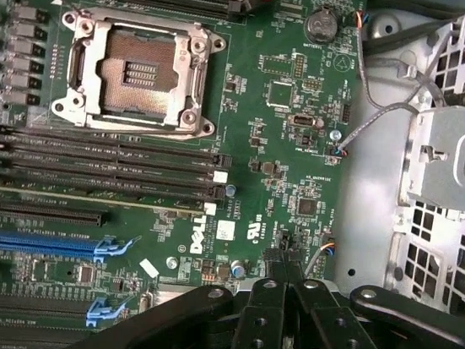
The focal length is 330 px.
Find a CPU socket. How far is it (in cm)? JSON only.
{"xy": [137, 67], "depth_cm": 21.3}
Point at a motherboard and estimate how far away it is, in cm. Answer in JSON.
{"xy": [173, 122], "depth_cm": 21.4}
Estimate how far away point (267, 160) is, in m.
0.228
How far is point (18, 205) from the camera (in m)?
0.206
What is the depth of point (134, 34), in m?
0.211
